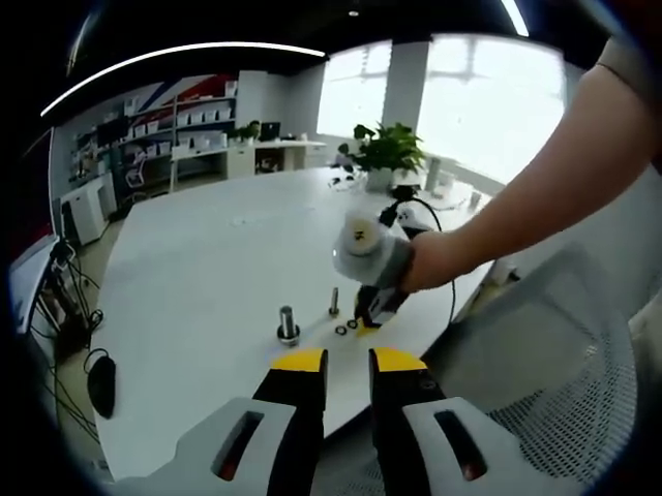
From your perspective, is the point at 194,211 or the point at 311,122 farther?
the point at 311,122

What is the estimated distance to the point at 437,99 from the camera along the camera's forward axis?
2.203 meters

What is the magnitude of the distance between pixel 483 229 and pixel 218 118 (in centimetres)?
571.9

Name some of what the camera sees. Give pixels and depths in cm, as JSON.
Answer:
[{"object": "smaller stud", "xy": [334, 301], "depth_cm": 36.1}, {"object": "large stud", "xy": [289, 322], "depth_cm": 28.7}, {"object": "white counter", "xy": [207, 269], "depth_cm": 42.2}]

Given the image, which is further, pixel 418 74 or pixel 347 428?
pixel 418 74

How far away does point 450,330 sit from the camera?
37.8 cm

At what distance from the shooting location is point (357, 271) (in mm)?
229

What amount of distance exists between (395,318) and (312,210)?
506 mm

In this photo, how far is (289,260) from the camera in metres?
0.490

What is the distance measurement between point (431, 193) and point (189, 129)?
17.551ft

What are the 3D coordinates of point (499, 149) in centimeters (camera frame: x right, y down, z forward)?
(180.3, -121.0, 189.8)

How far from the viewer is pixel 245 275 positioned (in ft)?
1.402

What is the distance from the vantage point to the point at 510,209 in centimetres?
16.4

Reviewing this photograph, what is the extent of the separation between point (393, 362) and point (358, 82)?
4.328 m

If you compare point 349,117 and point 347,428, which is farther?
point 349,117

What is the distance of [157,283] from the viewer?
351 mm

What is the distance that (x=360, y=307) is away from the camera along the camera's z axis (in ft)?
1.074

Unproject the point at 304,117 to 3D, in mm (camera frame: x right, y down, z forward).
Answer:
(-950, -3151, 4363)
